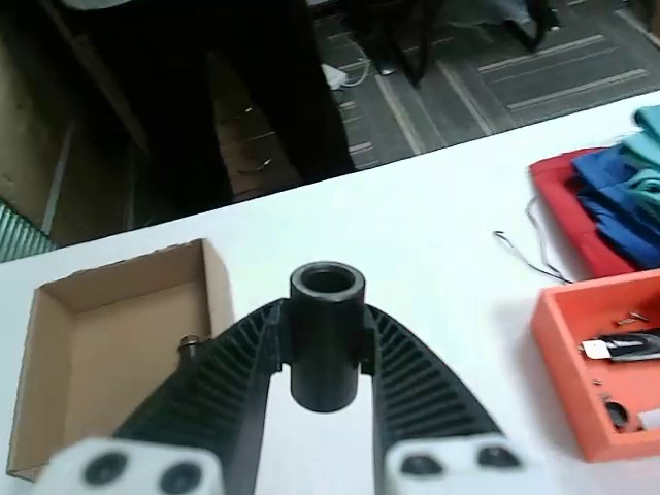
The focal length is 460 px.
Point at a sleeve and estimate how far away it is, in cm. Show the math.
Location: (327, 356)
Edge pixels: (323, 413), (329, 262)
Apparent size = √((329 − 323)² + (413 − 262)²) = 151 px
Physical size ≈ 4.6 cm
Depth = focal length × physical size ÷ apparent size = 460 × 4.6 ÷ 151 = 14.0 cm
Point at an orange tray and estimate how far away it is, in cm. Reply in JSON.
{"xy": [578, 403], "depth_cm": 28.5}
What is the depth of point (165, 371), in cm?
37.5
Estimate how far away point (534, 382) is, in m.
0.323
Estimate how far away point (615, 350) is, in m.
0.313
